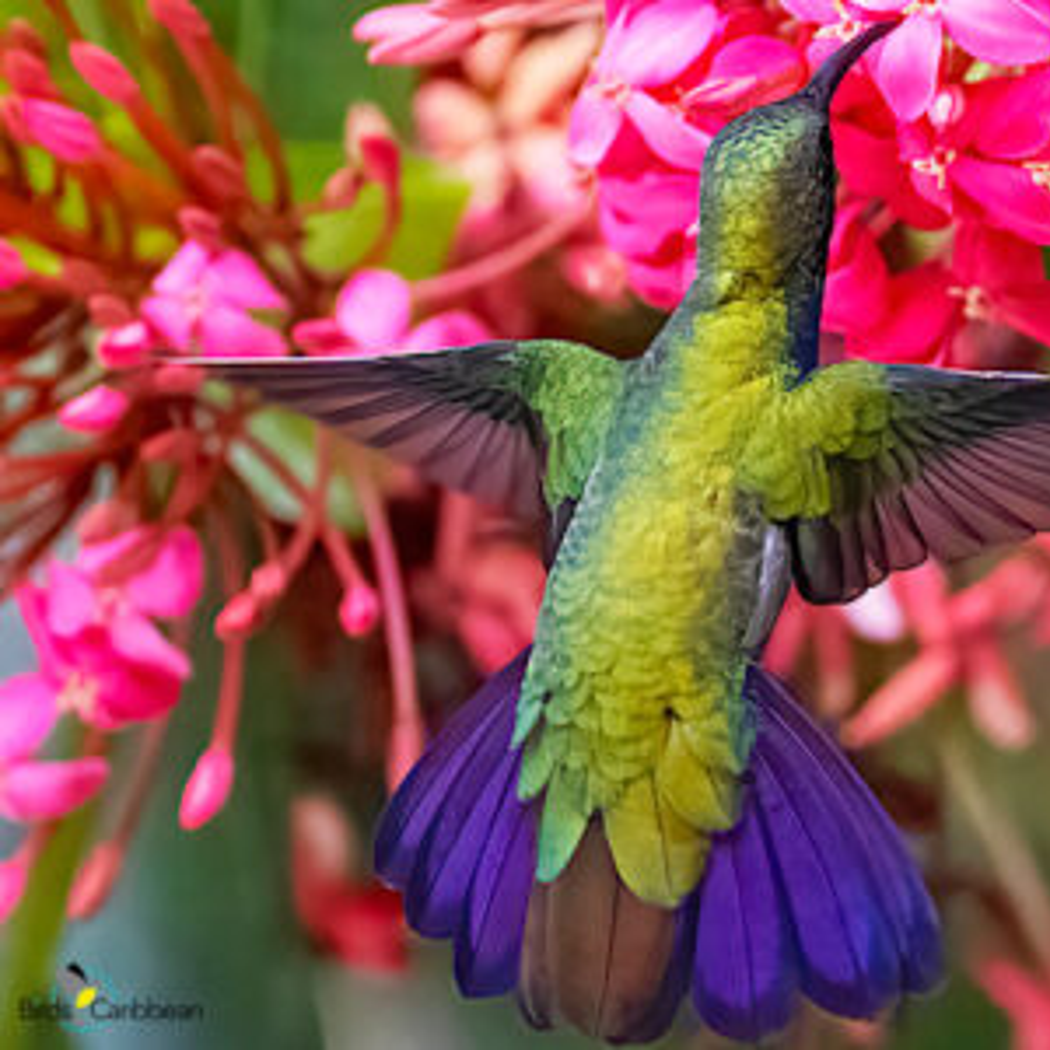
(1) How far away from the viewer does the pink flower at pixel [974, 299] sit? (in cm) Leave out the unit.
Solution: 22.8
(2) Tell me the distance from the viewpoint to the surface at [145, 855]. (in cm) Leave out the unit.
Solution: 29.4
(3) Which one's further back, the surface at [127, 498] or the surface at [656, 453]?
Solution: surface at [127, 498]
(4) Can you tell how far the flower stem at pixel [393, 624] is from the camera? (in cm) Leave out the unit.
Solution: 26.7
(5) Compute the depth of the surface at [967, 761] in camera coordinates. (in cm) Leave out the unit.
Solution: 30.7
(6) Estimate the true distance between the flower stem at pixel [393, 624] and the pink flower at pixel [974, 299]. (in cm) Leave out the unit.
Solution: 7.2
